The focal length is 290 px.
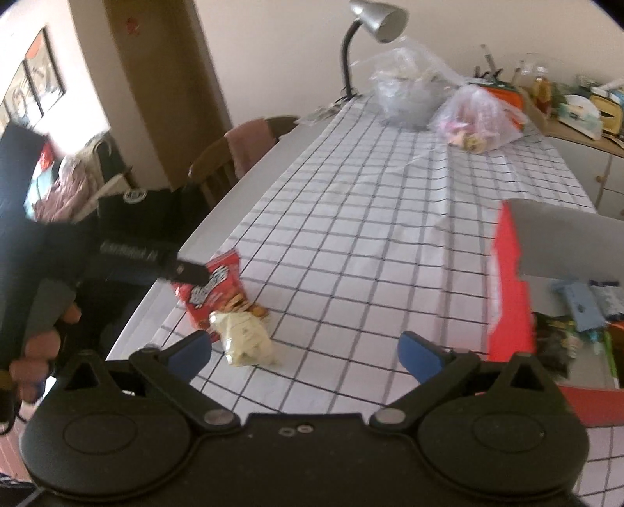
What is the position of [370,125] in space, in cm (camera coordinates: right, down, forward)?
(18.6, -40.4, 75.8)

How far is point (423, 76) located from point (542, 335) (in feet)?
2.216

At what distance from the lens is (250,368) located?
0.304 m

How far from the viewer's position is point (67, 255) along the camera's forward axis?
111mm

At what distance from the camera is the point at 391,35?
62.5 cm

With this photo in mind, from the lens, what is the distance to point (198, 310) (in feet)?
1.081

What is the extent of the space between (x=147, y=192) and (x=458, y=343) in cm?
84.6

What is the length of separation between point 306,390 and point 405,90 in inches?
28.05

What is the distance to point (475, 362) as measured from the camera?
74 millimetres

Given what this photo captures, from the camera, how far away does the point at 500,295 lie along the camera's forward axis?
0.244 meters

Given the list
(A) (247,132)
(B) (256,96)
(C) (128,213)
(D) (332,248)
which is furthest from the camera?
(B) (256,96)

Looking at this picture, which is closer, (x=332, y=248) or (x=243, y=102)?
(x=332, y=248)

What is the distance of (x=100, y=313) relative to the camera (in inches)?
22.89

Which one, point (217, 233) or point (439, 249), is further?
point (217, 233)

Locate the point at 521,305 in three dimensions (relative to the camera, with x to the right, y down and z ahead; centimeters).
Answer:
(16.7, 3.1, 17.8)

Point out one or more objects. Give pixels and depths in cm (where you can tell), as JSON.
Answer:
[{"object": "open red box", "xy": [511, 288], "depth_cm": 21.0}, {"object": "wooden chair", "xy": [215, 157], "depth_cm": 83.1}, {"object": "cluttered sideboard", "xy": [577, 109]}, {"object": "desk lamp", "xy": [374, 23], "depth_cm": 57.1}]

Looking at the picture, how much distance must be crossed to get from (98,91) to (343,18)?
5.357 feet

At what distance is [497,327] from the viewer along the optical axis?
0.236 m
